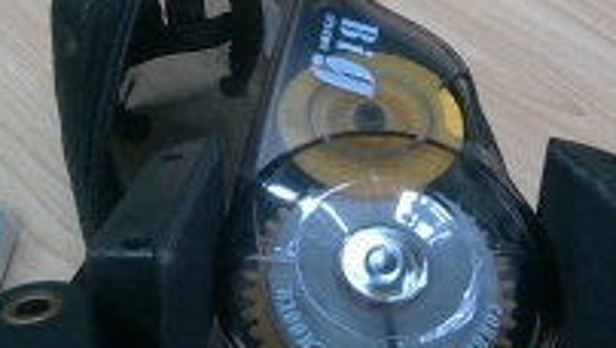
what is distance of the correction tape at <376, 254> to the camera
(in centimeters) approx. 8.9 cm
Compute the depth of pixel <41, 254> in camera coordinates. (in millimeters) approx. 209 mm
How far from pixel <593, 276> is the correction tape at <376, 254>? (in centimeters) approx. 2.8 cm
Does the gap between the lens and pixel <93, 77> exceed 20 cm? nope
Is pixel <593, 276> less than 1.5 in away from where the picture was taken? nope
